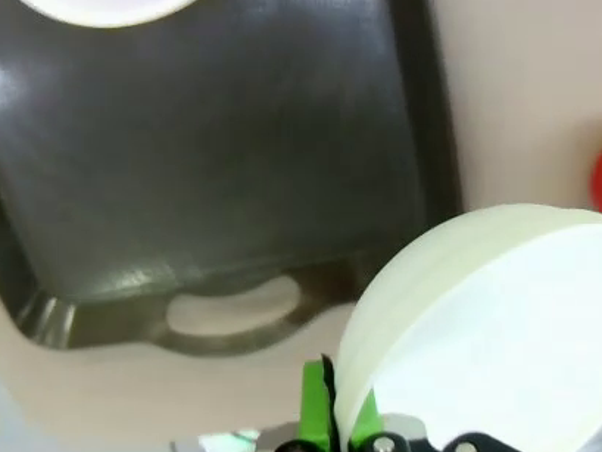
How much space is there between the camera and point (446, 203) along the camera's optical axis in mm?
316

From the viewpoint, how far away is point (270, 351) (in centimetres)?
35.8

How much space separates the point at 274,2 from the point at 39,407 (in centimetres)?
33.7

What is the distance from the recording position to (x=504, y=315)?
0.16m

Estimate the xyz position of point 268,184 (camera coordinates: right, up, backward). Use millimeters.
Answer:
(-18, 23, -301)

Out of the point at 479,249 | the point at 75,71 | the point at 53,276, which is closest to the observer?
the point at 479,249

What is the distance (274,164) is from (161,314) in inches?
4.87

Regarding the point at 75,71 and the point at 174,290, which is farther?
the point at 174,290

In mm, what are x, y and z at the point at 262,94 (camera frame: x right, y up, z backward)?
(-20, 69, -276)

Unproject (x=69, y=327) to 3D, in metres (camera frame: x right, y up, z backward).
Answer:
(-0.152, -0.069, -0.327)

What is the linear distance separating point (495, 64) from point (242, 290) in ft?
0.67

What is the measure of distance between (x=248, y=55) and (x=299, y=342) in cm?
19.1

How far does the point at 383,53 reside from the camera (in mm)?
271

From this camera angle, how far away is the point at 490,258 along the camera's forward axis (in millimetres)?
112

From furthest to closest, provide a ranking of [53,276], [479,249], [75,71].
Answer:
1. [53,276]
2. [75,71]
3. [479,249]

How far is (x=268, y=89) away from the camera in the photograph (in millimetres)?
274

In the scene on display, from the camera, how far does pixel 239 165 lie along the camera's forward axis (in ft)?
0.96

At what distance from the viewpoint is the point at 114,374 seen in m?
0.35

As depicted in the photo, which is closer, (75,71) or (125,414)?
(75,71)

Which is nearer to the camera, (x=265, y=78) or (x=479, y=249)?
(x=479, y=249)

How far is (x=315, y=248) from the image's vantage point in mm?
324

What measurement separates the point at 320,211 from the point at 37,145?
16.8 cm

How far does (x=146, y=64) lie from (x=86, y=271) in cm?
13.7
